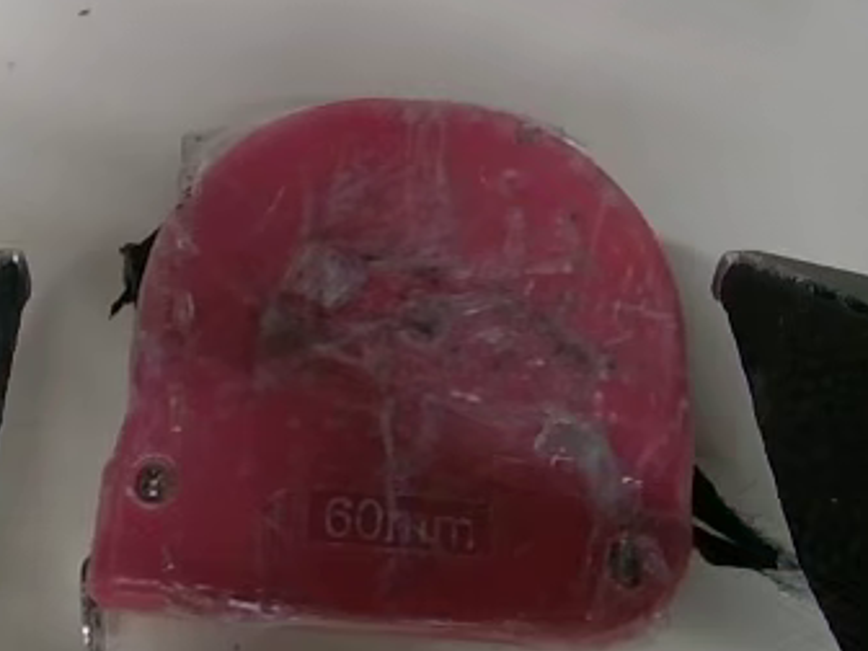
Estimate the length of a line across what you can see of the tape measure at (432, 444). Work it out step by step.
True size: about 5.2 cm
Endpoints: (425, 103), (436, 632)
Size in pixels = sqrt((436 - 425)^2 + (632 - 103)^2) = 529 px
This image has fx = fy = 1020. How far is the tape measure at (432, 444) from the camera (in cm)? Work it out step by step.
Depth = focal length * true size / size in pixels = 1020 * 5.2 / 529 = 10.0 cm
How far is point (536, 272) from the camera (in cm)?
9.9
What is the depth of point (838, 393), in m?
0.079
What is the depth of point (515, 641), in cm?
8.8
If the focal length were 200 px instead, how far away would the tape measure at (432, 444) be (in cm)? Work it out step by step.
Depth = focal length * true size / size in pixels = 200 * 5.2 / 529 = 2.0 cm
